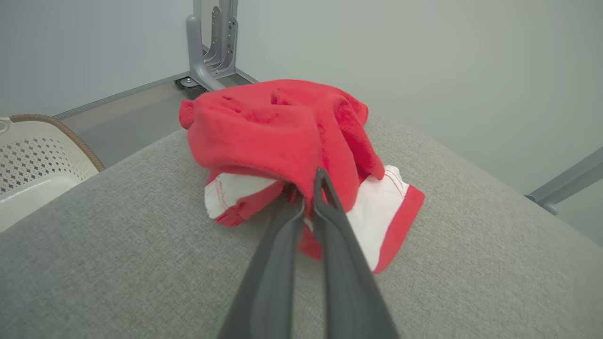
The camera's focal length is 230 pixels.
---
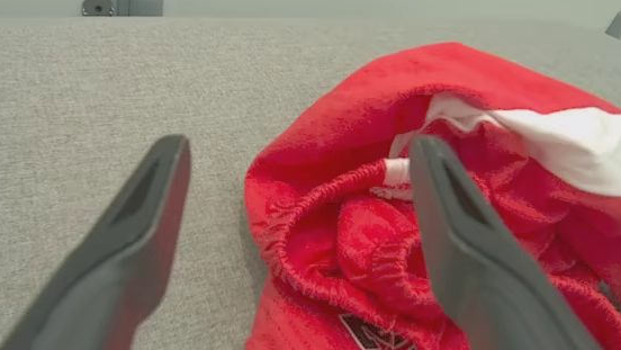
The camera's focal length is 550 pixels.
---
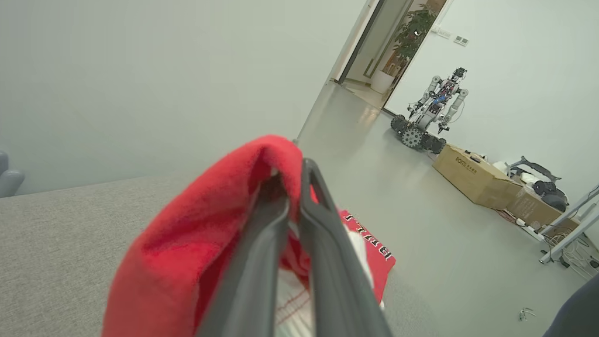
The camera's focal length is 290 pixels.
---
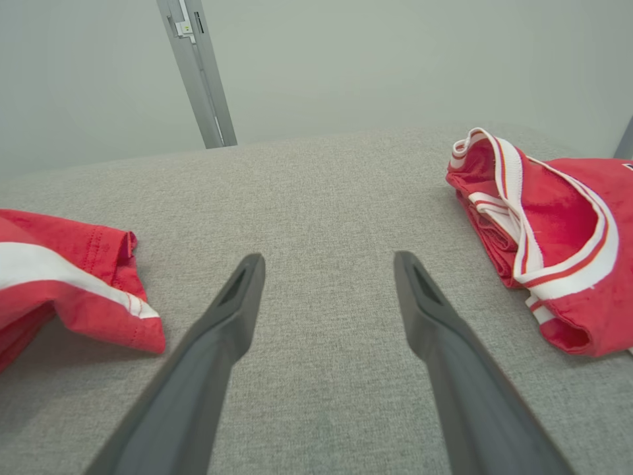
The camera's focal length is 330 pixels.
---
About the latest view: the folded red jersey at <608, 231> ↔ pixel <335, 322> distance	16.7 cm
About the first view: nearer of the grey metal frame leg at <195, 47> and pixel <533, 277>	pixel <533, 277>
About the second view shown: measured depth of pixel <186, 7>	70.1 cm
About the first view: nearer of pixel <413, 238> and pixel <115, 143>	pixel <413, 238>
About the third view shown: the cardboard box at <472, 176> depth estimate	282.1 cm
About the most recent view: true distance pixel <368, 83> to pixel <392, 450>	68.3 cm
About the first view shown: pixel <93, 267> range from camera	12.6 cm
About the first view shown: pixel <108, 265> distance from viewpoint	12.9 cm
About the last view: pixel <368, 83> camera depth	67.7 cm
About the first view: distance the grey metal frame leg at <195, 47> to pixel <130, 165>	59.9 cm
